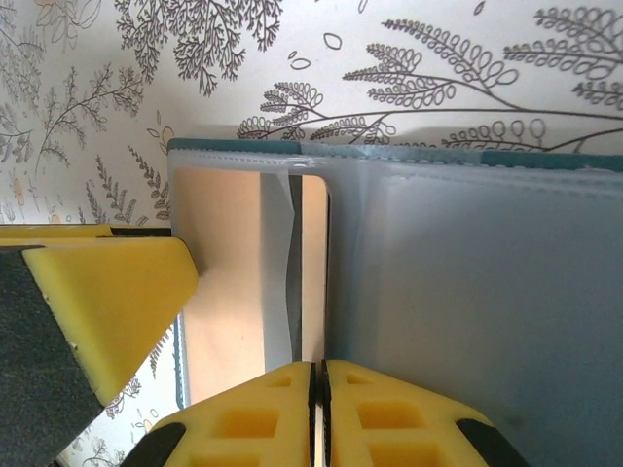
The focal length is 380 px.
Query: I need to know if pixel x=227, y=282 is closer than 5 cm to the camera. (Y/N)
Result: N.
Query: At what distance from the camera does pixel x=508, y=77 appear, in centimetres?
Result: 6.8
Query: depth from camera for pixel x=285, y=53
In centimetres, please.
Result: 9.6
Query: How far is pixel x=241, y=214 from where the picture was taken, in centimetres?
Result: 10.1
